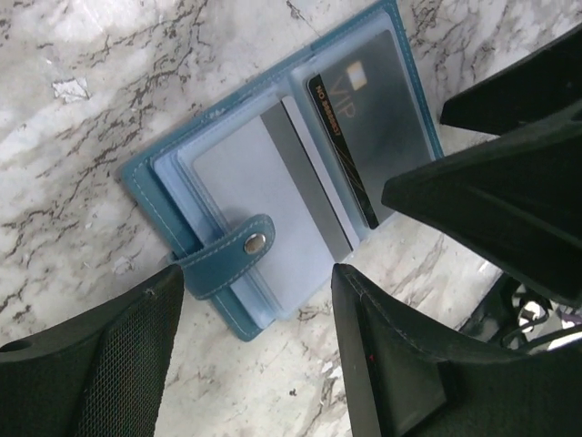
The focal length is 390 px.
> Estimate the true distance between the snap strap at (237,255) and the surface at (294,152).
about 5.4 cm
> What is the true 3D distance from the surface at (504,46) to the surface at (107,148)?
about 24.8 cm
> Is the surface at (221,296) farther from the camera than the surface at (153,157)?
yes
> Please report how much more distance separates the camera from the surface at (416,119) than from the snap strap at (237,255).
about 5.7 cm
